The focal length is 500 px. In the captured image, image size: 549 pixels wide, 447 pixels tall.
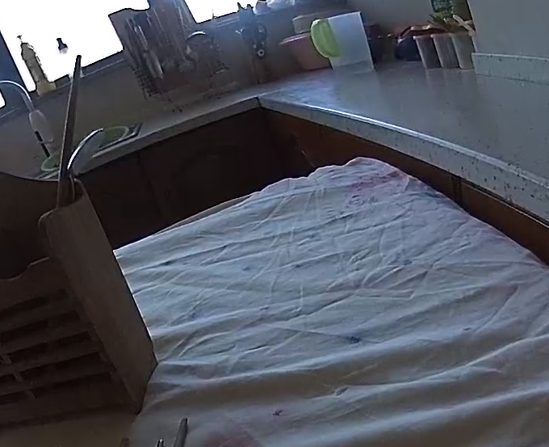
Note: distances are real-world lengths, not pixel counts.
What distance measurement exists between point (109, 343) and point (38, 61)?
173.6cm

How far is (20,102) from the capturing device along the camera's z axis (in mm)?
1693

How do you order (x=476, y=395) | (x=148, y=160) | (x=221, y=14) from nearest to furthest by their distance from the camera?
(x=476, y=395)
(x=148, y=160)
(x=221, y=14)

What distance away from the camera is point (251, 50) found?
5.493 feet

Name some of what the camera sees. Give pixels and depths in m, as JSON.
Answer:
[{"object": "slatted wooden utensil holder", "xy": [39, 334], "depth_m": 0.274}]

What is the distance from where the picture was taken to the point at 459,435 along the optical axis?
0.211 m

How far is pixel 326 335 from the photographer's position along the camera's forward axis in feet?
1.045

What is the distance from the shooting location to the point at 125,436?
273mm

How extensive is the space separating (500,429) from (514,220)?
22.6 cm

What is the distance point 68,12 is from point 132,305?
1896mm

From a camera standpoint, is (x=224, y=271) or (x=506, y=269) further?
(x=224, y=271)

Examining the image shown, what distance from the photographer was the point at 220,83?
1.696 m

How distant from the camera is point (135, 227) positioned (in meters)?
1.372

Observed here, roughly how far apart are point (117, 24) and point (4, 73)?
58.3 centimetres

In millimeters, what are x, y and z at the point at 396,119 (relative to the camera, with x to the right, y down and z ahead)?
(156, -138, 614)

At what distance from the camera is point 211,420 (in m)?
0.267

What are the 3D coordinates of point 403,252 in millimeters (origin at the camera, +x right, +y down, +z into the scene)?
(105, 19, 398)

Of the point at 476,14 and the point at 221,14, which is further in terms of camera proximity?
the point at 221,14
